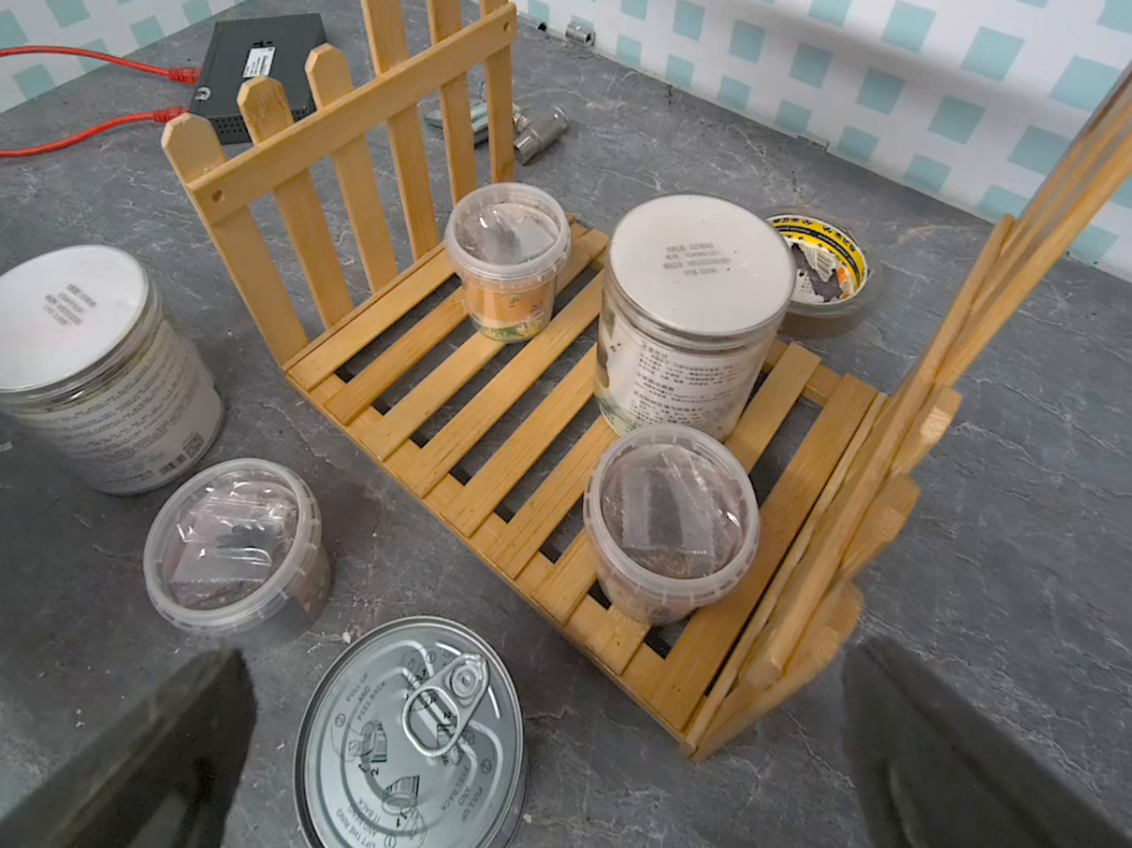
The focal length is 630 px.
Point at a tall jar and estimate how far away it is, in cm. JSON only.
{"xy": [698, 257], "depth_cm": 29.0}
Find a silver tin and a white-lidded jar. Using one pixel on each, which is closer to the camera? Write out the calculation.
Silver tin: pixel (411, 744), depth ≈ 21.1 cm
White-lidded jar: pixel (67, 351), depth ≈ 28.4 cm
Compare the depths: 21.1 < 28.4
Answer: silver tin
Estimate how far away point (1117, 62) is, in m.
0.42
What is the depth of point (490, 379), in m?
0.39
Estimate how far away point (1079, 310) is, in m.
0.43
